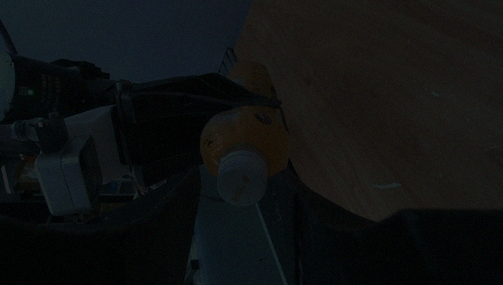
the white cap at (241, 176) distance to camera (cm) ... 15
